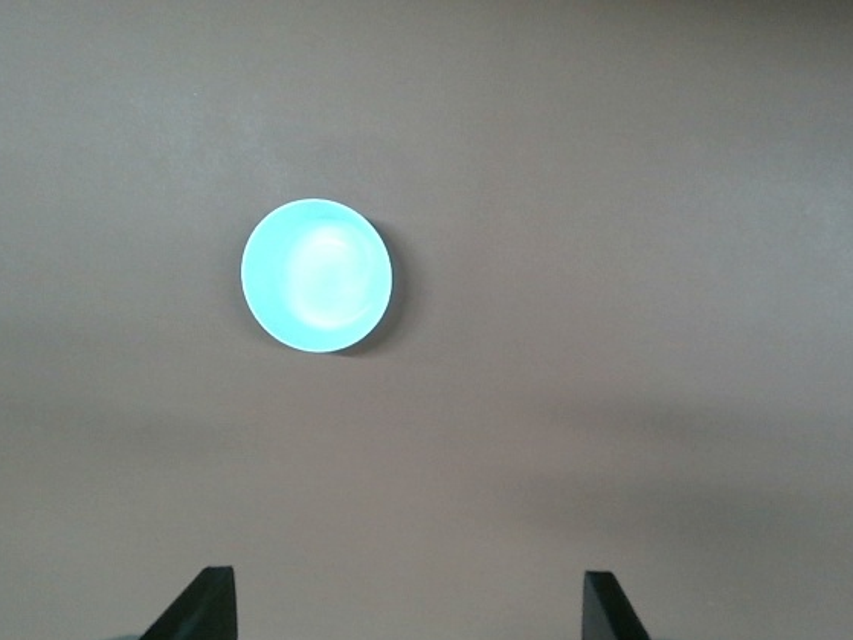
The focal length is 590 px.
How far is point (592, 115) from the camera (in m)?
0.48
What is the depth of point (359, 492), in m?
0.54
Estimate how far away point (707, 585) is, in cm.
55.0
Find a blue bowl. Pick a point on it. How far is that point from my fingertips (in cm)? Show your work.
Where the fingertips would meet: at (415, 584), depth ≈ 16.4 cm
Blue bowl: at (316, 271), depth ≈ 50.0 cm
Forward = object depth − fingertip depth = 50.0 − 16.4 = 33.6 cm
Right of the fingertips ≈ -10.5 cm
Down from the fingertips ≈ -14.3 cm
Straight-line distance = √(forward² + right² + down²) = √(33.6² + (-10.5)² + (-14.3)²) = 38.0 cm
